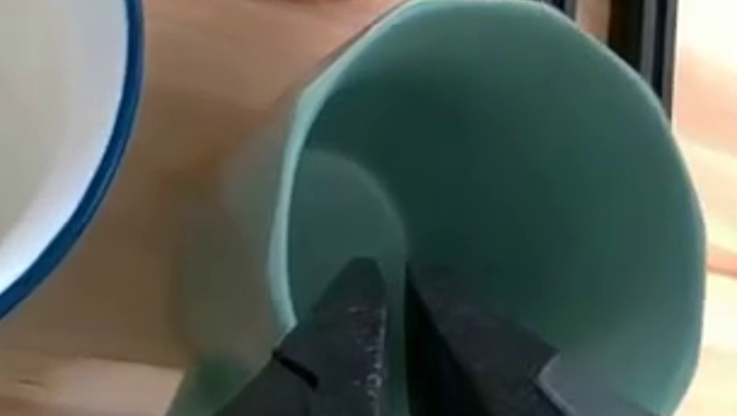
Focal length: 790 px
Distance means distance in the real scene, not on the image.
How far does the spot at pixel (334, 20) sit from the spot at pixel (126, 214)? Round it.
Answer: 9 centimeters
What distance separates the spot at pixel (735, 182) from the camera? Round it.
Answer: 37 centimeters
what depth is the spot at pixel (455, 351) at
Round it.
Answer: 8 centimeters
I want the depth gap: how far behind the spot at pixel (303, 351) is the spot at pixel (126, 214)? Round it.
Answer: 16 centimeters
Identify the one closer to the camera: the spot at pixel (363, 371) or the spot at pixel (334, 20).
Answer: The spot at pixel (363, 371)
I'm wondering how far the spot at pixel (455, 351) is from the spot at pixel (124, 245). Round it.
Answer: 18 centimeters
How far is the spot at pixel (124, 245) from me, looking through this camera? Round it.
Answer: 24 centimeters
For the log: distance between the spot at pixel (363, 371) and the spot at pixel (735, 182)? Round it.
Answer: 34 centimeters
